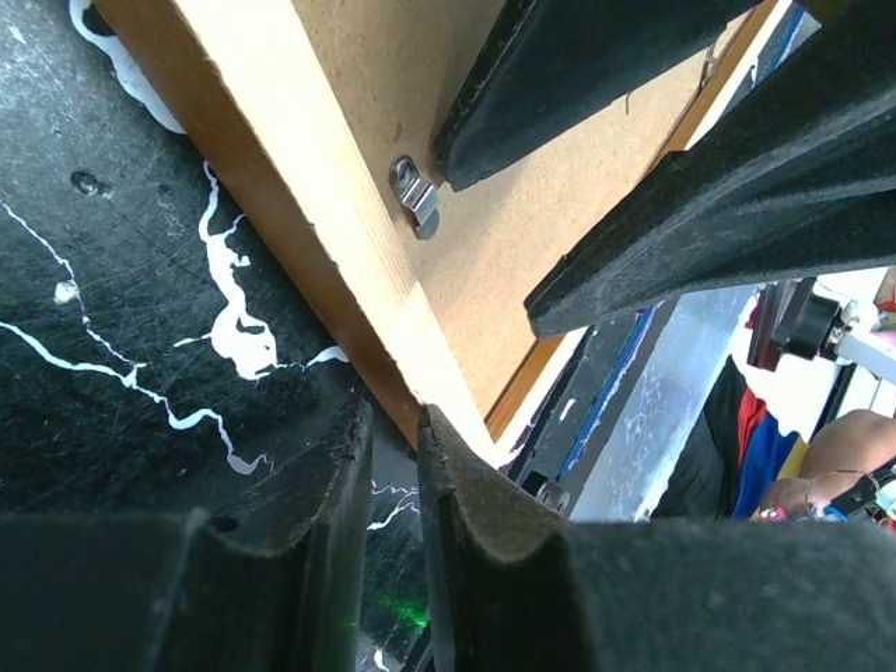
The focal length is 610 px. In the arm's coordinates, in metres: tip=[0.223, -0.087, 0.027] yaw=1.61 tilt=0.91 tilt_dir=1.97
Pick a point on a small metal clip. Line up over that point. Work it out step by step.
Small metal clip: pixel (417, 195)
Spot straight below the gripper: (386, 411)
Error right in the image ≈ 0.010 m
Error up in the image ≈ 0.053 m
Image right, in the arm's axes = (cos(yaw), sin(yaw)) = (cos(1.61), sin(1.61)) = (-0.039, 0.999)
Image up, in the arm's axes = (-sin(yaw), cos(yaw)) = (-0.999, -0.039)
Move = error right · image right + error up · image up = 0.010 · (-0.039, 0.999) + 0.053 · (-0.999, -0.039) = (-0.053, 0.008) m
New position = tip + move = (0.223, -0.087) + (-0.053, 0.008) = (0.170, -0.079) m
Distance to move = √((-0.053)² + 0.008²) = 0.054 m
Already lined up (within 0.02 m)? 0.054 ≥ 0.02, so no
